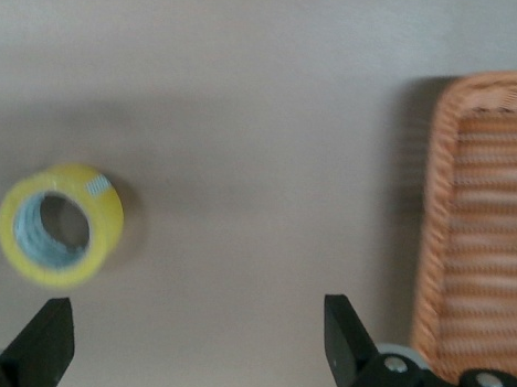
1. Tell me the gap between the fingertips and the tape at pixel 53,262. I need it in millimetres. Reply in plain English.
It measures 285 millimetres.
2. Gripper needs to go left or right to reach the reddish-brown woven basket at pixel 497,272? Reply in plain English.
It's right for the reddish-brown woven basket at pixel 497,272.
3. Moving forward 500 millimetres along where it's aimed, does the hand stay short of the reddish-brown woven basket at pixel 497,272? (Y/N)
N
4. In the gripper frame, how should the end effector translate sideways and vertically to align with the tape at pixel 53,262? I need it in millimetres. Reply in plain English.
To center the tape at pixel 53,262 on the tool axis, the gripper moves 150 millimetres left and 75 millimetres down.
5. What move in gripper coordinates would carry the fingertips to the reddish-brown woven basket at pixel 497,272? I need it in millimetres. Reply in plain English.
Measured from the fingertips in the end effector's frame, the reddish-brown woven basket at pixel 497,272 lies 272 millimetres right, 87 millimetres down and 230 millimetres forward.
